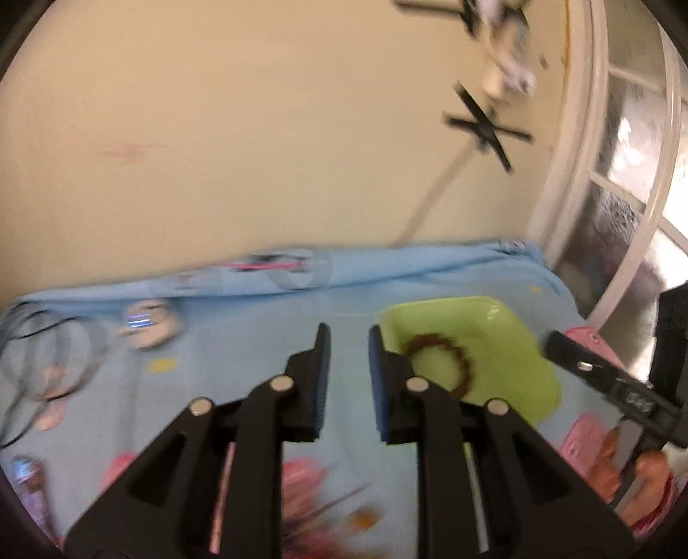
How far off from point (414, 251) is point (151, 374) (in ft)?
1.298

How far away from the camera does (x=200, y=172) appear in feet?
0.855

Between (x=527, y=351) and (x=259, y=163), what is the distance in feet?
1.248

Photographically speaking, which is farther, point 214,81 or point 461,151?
point 461,151

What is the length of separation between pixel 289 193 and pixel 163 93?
209 millimetres

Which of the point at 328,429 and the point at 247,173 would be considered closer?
the point at 328,429

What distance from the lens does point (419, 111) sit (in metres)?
0.300

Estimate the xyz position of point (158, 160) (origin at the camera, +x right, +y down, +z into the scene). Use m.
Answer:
(-0.220, -0.131, 0.230)

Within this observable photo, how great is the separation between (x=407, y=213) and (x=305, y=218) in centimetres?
15.7

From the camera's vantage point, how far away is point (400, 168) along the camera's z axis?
1.127 ft

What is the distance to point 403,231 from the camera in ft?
1.339

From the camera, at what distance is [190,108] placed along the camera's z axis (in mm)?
212

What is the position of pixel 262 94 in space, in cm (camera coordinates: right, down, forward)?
(-9.5, -19.7, 23.4)

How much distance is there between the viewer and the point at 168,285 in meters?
0.285

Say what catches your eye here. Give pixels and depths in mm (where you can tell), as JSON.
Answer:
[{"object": "pale cable", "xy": [434, 198]}, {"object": "plain cream wall", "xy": [258, 142], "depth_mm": 266}, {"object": "light-blue cartoon-print sheet", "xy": [241, 340], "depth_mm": 278}, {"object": "white-framed window", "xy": [624, 181]}]

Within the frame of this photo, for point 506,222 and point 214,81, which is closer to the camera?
point 214,81

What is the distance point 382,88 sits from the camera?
0.269 m

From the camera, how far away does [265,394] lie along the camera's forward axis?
6.8 cm
